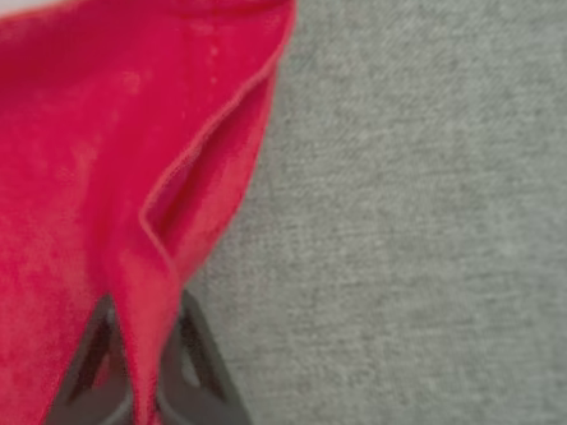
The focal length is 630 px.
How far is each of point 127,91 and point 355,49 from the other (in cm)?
4.0

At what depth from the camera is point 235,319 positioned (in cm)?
9.4

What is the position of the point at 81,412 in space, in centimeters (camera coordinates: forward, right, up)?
(7.2, -2.4, -2.4)

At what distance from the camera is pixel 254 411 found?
0.296 ft

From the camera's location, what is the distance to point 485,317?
101mm

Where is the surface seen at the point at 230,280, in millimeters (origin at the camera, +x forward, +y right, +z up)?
(97, -8, -10)

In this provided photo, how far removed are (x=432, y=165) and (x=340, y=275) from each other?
0.079 ft

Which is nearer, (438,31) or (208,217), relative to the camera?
(208,217)

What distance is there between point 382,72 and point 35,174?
6.1 centimetres

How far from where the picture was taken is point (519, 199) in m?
0.11

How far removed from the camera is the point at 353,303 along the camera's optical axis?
98mm

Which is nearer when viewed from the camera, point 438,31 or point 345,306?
point 345,306

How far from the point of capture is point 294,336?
0.10 m

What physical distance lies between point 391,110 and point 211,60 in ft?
0.10

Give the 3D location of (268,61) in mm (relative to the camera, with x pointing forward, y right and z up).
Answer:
(109, -3, 25)

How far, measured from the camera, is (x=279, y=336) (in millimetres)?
95

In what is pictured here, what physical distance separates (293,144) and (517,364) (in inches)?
1.80

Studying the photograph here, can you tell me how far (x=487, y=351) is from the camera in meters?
0.10

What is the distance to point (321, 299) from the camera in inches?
3.86
